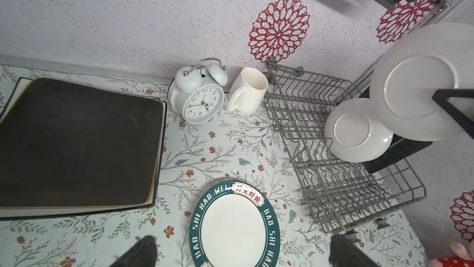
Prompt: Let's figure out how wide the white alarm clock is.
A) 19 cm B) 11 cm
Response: B

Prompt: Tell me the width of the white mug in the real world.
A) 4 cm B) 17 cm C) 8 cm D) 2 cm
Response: C

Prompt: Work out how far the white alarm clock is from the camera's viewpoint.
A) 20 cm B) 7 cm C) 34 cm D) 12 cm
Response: C

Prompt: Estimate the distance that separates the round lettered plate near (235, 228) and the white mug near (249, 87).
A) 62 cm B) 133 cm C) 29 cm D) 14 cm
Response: C

